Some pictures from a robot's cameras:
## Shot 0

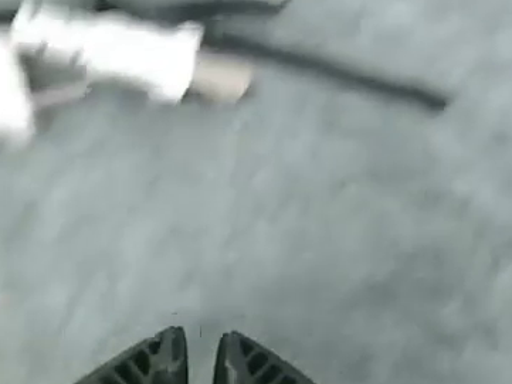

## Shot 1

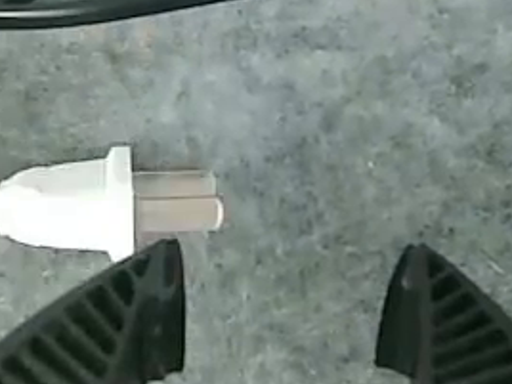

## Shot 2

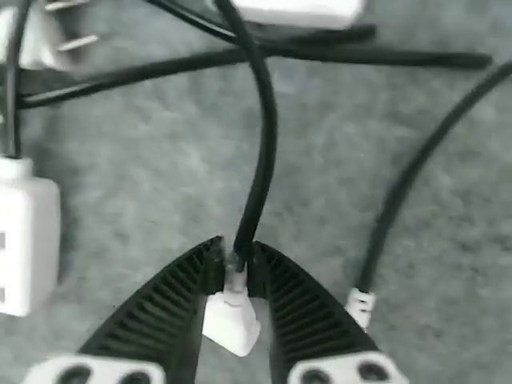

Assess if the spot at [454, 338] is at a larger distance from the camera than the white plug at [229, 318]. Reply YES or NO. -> YES.
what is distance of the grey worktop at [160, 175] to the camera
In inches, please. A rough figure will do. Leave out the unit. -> 6
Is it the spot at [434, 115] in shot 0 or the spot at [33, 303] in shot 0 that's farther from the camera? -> spot at [434, 115] in shot 0
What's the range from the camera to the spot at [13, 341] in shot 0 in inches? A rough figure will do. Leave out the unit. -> 5
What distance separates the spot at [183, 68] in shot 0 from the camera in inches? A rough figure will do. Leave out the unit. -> 6
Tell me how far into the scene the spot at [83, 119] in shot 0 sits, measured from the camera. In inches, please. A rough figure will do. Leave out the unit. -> 6
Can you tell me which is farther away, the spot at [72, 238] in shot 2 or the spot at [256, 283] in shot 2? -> spot at [72, 238] in shot 2
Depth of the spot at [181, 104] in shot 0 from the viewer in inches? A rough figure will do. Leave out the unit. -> 7
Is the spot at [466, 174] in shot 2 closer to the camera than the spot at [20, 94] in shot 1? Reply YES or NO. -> YES.
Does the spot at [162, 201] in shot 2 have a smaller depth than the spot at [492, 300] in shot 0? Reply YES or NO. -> YES.
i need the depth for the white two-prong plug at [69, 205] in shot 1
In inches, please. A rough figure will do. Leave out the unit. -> 6
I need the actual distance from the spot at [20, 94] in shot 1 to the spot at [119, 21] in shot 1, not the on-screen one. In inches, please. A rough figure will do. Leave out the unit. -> 1
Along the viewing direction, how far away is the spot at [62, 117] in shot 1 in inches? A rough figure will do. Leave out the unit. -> 7
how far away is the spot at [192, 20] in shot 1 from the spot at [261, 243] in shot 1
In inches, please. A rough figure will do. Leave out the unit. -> 2
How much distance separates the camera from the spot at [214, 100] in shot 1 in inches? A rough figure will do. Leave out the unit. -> 6
